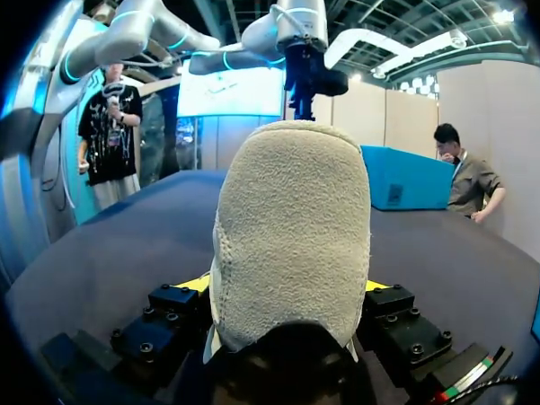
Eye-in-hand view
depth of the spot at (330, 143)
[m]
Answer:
Around 0.077 meters
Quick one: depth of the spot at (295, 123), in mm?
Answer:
Around 83 millimeters
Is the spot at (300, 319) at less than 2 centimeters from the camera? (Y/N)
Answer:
N
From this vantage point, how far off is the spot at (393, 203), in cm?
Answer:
Around 36.6 centimeters
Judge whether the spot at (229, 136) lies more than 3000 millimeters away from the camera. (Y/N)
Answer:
N
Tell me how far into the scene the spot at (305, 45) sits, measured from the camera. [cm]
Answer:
Around 22.0 centimeters
